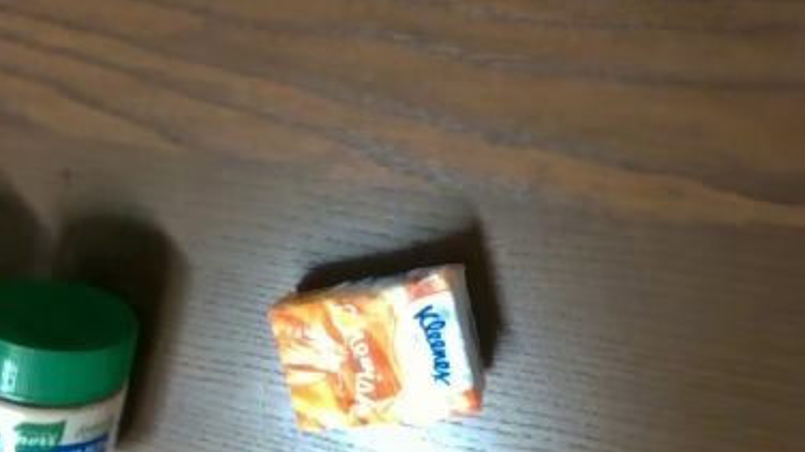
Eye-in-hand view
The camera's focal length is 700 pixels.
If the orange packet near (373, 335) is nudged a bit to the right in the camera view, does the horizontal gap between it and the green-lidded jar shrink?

No.

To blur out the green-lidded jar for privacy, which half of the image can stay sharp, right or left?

Right.

